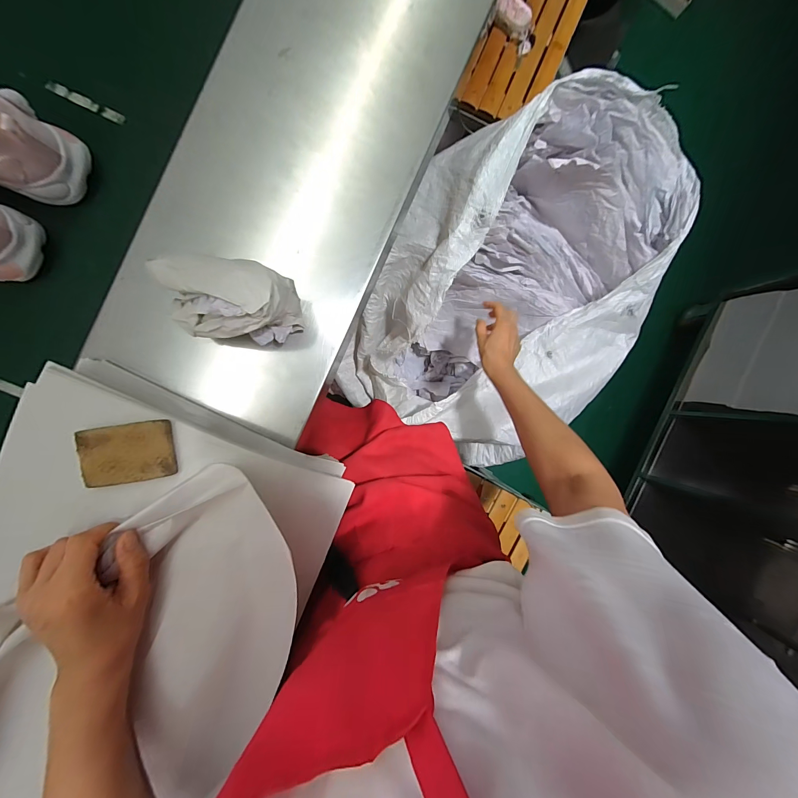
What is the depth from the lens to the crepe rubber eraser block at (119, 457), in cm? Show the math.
Edges: (78, 461), (174, 446)
True size parallel to the image plane ≈ 8.5 cm
Size in the image = √((174 − 78)² + (461 − 446)²) = 97 px
Focal length ≈ 340 px
Distance = focal length × true size / size in the image = 340 × 8.5 / 97 = 29.8 cm
